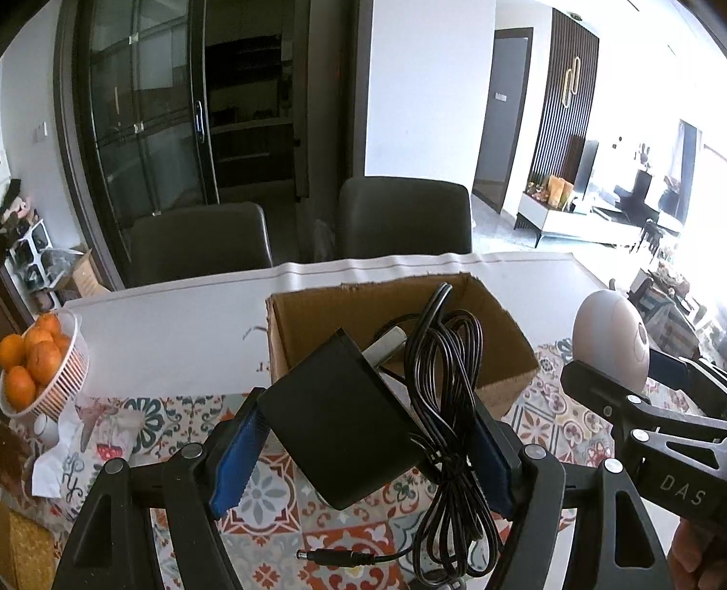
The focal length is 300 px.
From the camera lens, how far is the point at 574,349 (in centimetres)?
12.5

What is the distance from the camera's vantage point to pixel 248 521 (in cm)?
23.3

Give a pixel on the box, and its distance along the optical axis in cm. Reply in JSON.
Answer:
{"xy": [506, 387], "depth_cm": 22.5}

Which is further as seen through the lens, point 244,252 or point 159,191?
point 159,191

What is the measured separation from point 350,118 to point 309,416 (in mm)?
1376

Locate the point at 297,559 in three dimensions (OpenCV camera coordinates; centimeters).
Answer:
(-6.8, 26.7, 20.6)

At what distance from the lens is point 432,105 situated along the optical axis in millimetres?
1150

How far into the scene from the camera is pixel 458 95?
1.13 metres

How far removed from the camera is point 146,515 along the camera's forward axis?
0.05m

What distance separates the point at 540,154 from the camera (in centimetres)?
213.3

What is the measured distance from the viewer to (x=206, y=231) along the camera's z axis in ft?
1.90

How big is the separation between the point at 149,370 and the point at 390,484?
396 millimetres

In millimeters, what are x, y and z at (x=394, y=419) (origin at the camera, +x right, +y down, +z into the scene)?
(10, 39, 88)

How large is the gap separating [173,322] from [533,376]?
54.9 cm

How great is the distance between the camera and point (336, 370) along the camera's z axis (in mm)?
94

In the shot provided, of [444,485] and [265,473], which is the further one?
[265,473]

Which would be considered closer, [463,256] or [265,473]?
[265,473]

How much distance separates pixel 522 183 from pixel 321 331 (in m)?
2.80
